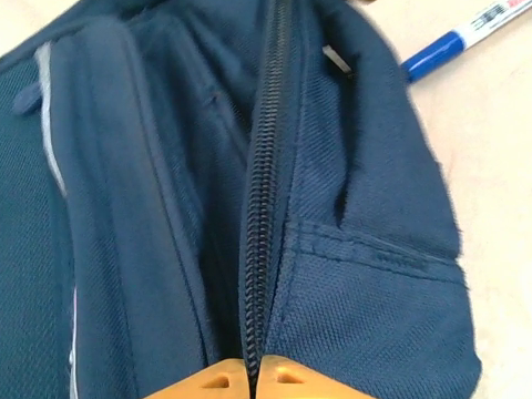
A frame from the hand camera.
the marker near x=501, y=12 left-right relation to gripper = right
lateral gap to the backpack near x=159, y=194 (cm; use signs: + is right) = -3.5
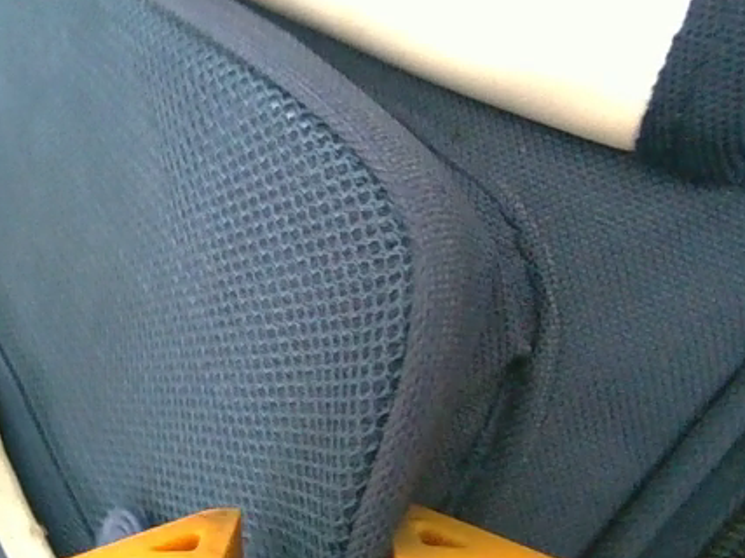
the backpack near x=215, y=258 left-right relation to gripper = left
